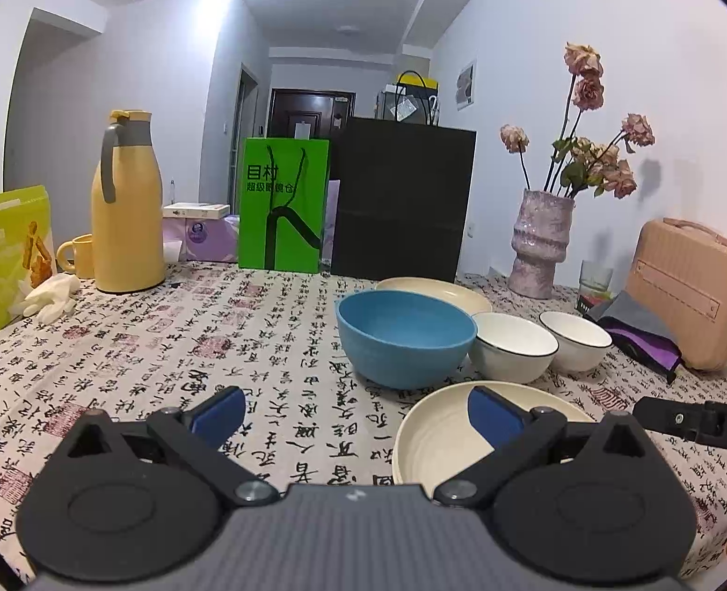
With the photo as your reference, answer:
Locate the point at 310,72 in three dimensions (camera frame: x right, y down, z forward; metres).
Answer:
(-0.751, -3.255, 4.317)

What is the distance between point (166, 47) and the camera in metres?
2.15

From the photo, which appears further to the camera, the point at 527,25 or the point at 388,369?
the point at 527,25

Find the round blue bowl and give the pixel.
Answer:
(404,340)

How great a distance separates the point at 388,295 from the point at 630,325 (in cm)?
45.1

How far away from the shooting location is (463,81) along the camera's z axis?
2.19 m

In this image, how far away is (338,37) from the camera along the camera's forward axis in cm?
356.7

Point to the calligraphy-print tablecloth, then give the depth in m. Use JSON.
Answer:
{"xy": [126, 347], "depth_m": 0.357}

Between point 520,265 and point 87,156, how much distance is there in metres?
3.64

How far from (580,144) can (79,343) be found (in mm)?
891

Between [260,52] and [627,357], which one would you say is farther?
[260,52]

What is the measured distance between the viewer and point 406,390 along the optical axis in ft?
1.12

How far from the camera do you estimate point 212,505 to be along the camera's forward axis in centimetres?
4.8

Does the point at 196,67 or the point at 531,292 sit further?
the point at 196,67

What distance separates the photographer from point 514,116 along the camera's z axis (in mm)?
1532

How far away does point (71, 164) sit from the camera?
7.750 ft

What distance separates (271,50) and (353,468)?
5305 mm

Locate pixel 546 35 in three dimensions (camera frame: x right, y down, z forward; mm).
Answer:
(858, -1220, 1123)

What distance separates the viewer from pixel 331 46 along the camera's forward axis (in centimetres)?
388.2
